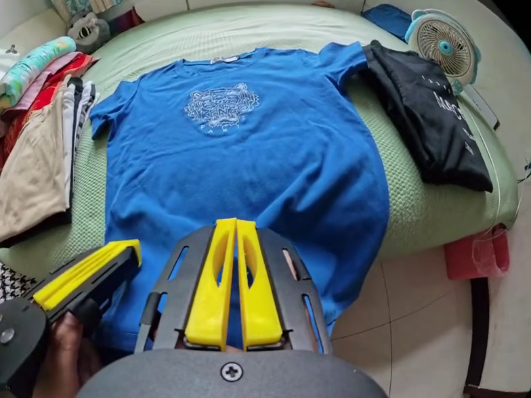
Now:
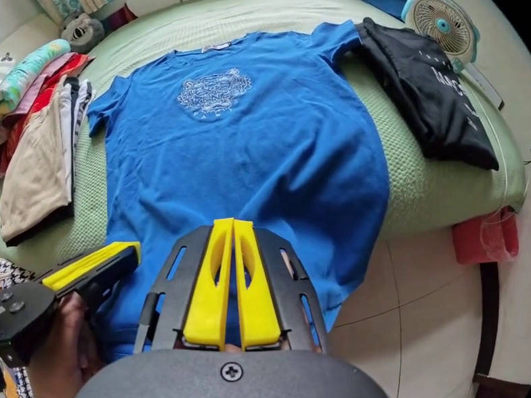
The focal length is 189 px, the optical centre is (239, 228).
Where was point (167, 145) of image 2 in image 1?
[172, 157]
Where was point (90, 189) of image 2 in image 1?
[89, 196]
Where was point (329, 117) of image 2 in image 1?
[335, 140]
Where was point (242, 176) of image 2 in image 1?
[249, 194]
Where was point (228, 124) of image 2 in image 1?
[236, 141]
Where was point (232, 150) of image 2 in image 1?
[240, 168]
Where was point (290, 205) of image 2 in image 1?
[296, 226]
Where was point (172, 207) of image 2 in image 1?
[176, 221]
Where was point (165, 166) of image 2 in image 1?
[170, 178]
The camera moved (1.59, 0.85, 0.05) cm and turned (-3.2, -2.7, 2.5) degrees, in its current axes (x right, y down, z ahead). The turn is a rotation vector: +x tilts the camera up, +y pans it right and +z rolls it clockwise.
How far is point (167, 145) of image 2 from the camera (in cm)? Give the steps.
In image 1: (172, 157)
Lens distortion: too large to triangulate
Estimated depth ≈ 24.4 cm
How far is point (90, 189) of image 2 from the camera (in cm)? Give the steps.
In image 1: (89, 196)
Lens distortion: too large to triangulate
Estimated depth ≈ 26.7 cm
